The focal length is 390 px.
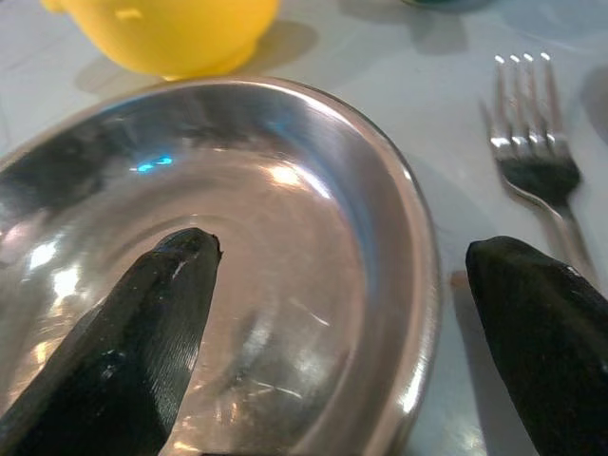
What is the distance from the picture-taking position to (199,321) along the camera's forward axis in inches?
3.56

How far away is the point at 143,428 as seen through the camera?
0.063m

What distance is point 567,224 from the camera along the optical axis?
0.360ft

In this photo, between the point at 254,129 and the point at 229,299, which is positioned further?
the point at 254,129

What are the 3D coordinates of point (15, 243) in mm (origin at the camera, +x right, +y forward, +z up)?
(-108, 146, -8)

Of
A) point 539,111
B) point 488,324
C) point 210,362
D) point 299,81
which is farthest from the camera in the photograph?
point 299,81

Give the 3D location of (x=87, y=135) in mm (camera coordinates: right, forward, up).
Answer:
(-83, 150, 34)

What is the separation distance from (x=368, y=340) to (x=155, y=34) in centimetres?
14.2

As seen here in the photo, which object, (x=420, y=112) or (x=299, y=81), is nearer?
(x=420, y=112)

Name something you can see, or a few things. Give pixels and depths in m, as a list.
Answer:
- fork (531, 151): 0.126 m

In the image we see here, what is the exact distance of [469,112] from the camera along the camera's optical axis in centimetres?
14.5

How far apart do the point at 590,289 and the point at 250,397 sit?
83 millimetres

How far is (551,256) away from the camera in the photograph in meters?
0.106

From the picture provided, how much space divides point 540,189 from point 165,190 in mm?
134

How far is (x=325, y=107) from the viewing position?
0.124 metres

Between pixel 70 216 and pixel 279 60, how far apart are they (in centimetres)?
11.9

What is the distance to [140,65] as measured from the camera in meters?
0.171

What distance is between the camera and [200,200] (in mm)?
152
